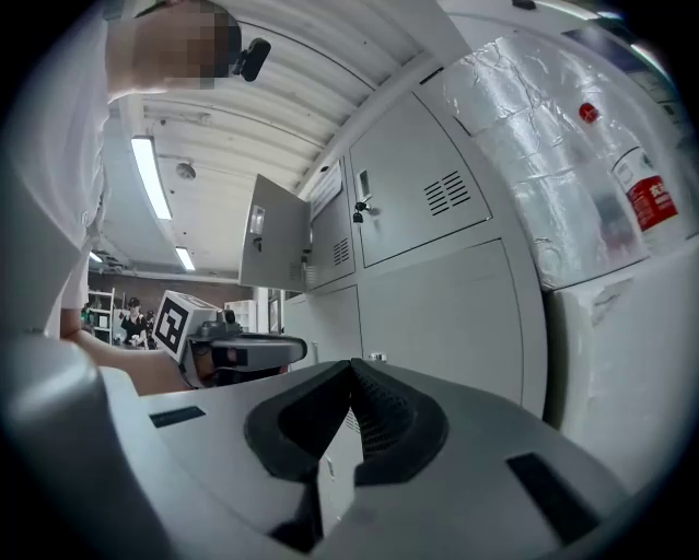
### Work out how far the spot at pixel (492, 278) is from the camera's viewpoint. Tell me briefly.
0.178 m or so.

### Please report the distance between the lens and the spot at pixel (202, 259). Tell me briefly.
Maybe 3.103 m.

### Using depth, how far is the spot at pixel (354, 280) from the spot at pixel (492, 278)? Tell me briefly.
About 0.281 m apart.

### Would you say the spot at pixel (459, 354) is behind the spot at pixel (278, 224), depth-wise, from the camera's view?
No

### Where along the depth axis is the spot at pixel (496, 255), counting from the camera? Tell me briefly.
Roughly 0.176 m.

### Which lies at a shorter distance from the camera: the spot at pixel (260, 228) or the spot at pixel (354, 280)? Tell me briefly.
The closer one is the spot at pixel (354, 280).

